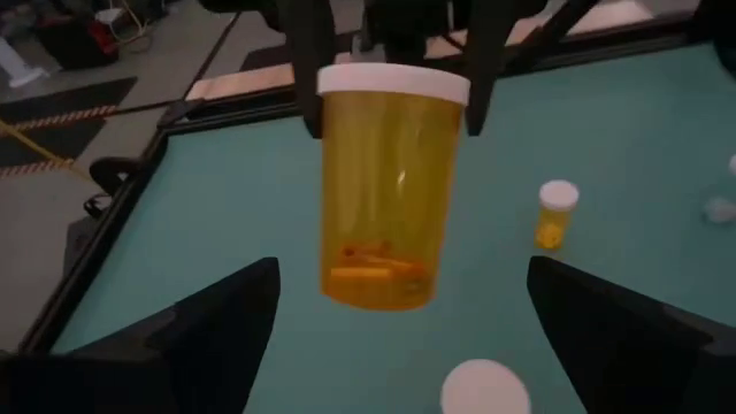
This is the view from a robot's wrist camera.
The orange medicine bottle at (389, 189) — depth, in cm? 10.0
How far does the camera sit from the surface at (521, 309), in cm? 28.8
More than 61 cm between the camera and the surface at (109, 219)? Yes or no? No
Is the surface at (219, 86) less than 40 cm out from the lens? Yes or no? No
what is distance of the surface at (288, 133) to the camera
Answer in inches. 19.7
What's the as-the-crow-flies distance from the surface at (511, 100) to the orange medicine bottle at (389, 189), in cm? 40.8
